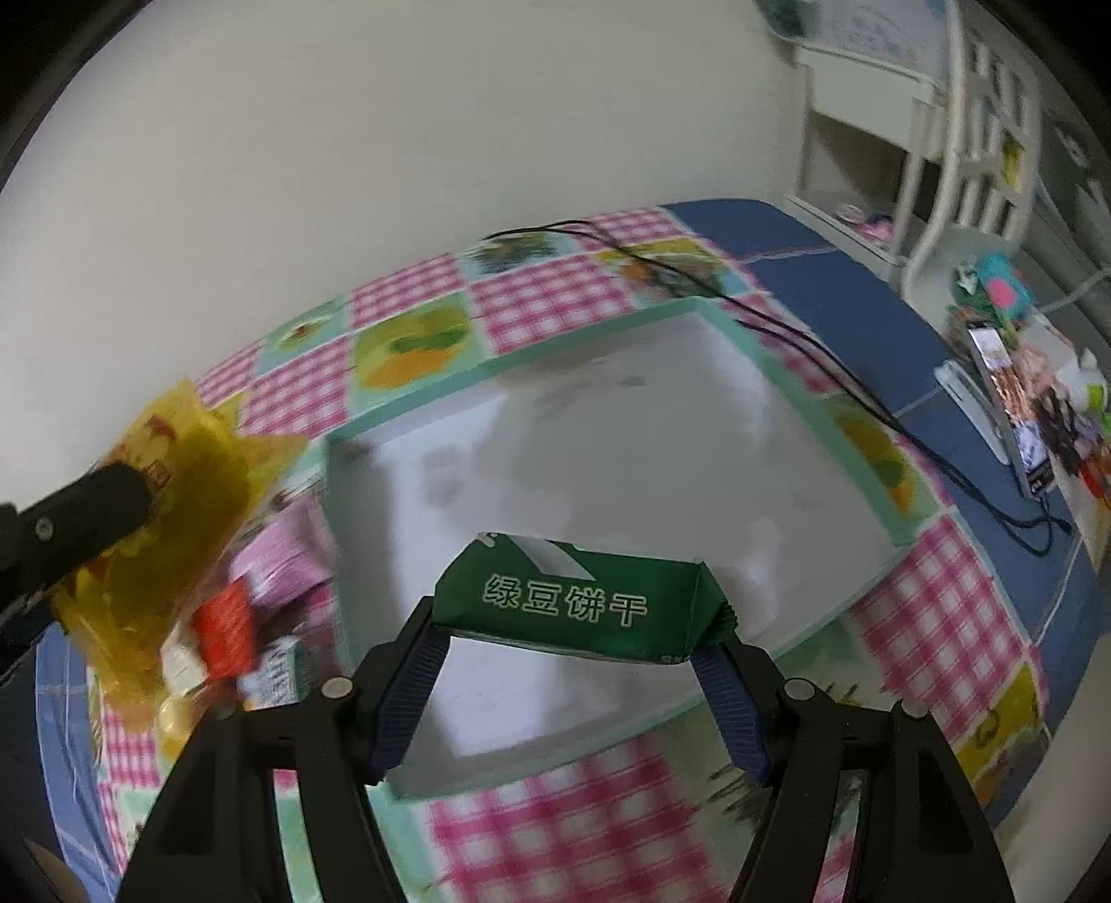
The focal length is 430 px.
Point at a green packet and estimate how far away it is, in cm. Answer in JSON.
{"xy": [514, 590], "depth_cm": 9.9}
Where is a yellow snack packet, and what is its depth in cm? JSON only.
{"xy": [206, 474], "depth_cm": 8.6}
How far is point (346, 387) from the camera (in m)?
0.314
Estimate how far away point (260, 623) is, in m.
0.200
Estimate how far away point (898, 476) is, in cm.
22.6
